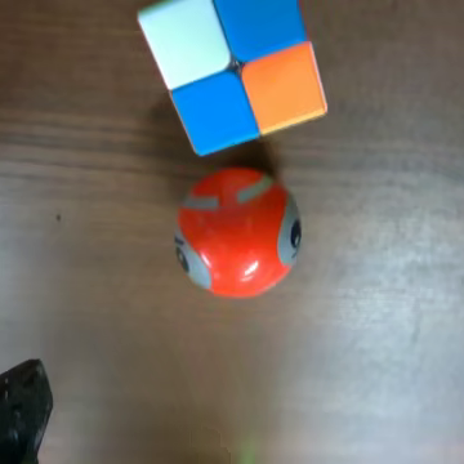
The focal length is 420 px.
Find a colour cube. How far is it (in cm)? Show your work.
Pixel: (231, 45)
Edge pixels: (166, 84), (306, 36)
Size in the image = sqrt((306 - 166)^2 + (84 - 36)^2) = 148 px
Real size: about 4.9 cm
Depth = focal length * real size / size in the image = 420 * 4.9 / 148 = 13.9 cm
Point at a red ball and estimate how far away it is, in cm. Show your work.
Pixel: (239, 219)
Edge pixels: (229, 295), (247, 169)
Size in the image = sqrt((247 - 229)^2 + (295 - 169)^2) = 127 px
Real size: about 5.6 cm
Depth = focal length * real size / size in the image = 420 * 5.6 / 127 = 18.5 cm
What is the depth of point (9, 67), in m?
0.189
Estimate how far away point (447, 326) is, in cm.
26.2
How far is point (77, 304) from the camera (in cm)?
26.3
